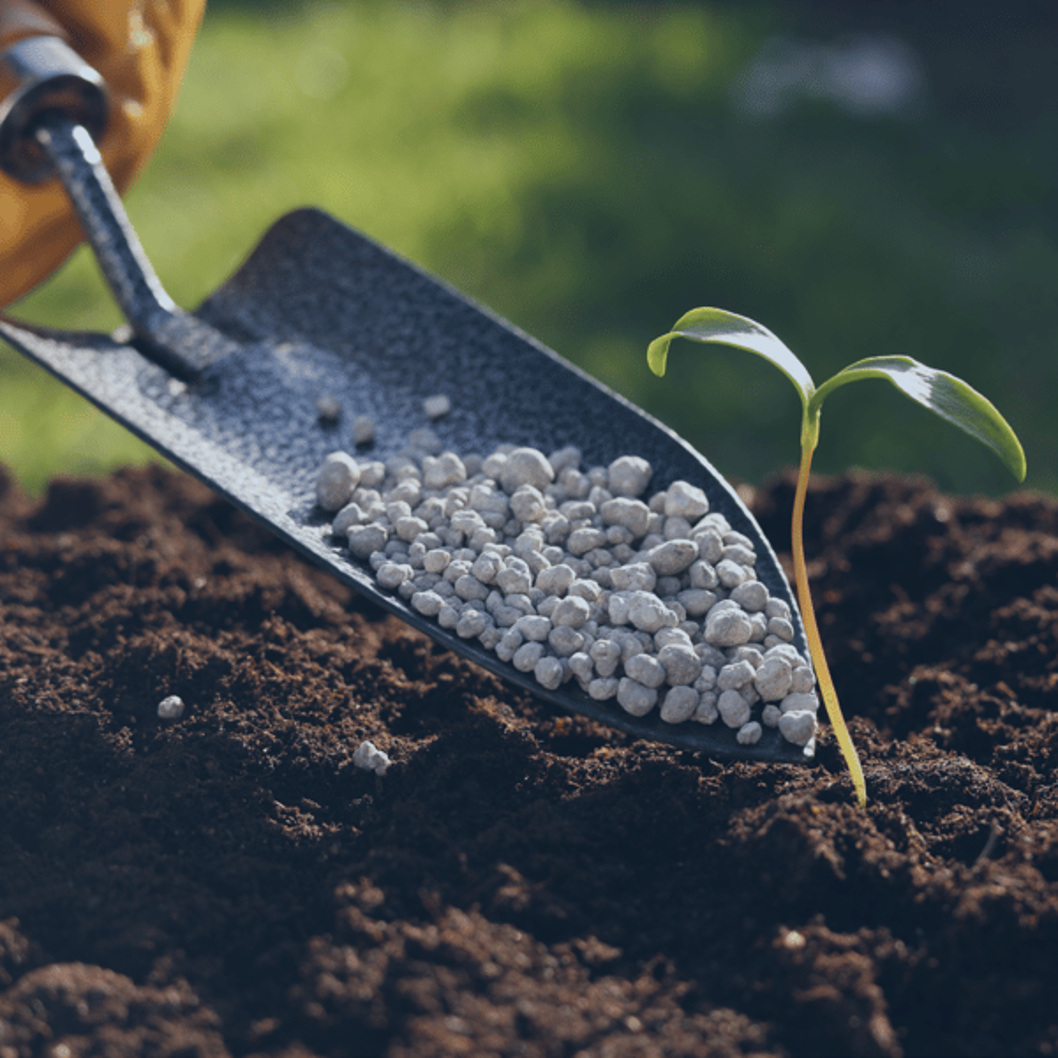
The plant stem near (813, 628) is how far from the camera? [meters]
0.251 meters

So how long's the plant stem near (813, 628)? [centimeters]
5.7 centimeters

